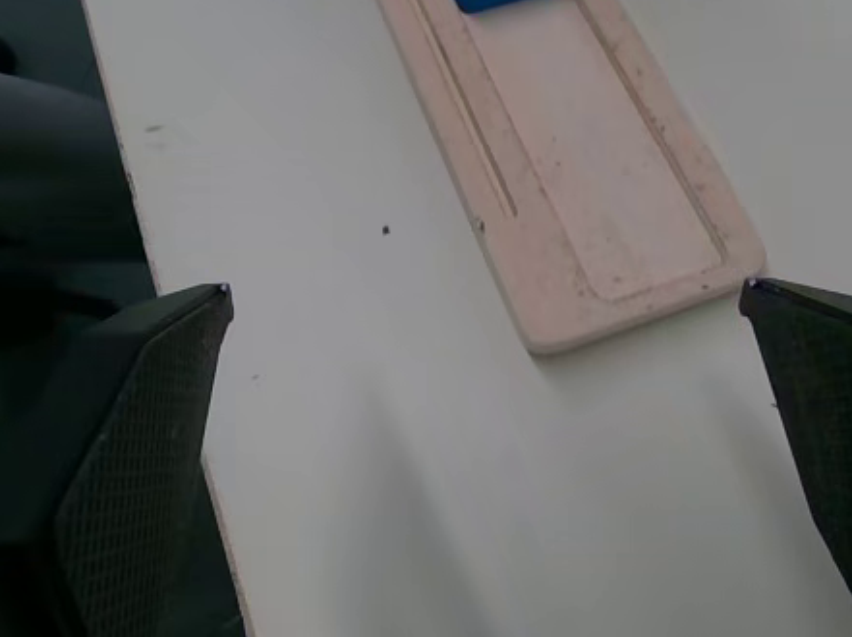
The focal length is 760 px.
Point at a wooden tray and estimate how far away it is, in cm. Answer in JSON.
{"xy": [607, 217], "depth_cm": 18.4}
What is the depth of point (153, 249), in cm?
19.9
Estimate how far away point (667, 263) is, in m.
0.17
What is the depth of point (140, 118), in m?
0.21
